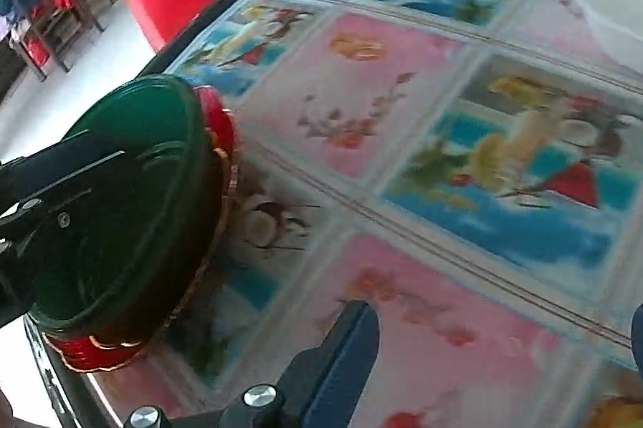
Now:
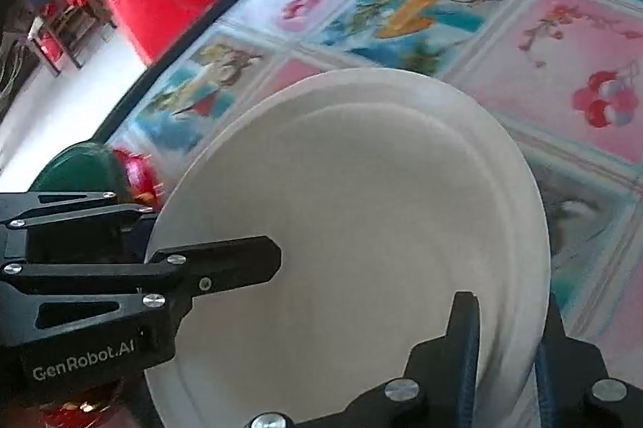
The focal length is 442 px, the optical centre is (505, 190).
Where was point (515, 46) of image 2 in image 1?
[555, 1]
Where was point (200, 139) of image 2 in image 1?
[252, 84]
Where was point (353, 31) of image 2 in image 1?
out of view
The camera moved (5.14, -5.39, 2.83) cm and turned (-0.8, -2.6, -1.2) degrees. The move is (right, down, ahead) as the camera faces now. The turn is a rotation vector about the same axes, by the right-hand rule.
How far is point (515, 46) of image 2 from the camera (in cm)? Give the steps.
Match in image 1: (555, 1)
Lens distortion: too large to triangulate
Depth ≈ 29.2 cm
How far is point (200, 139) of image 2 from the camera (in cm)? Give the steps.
Match in image 1: (252, 84)
Lens distortion: too large to triangulate
Depth ≈ 28.2 cm
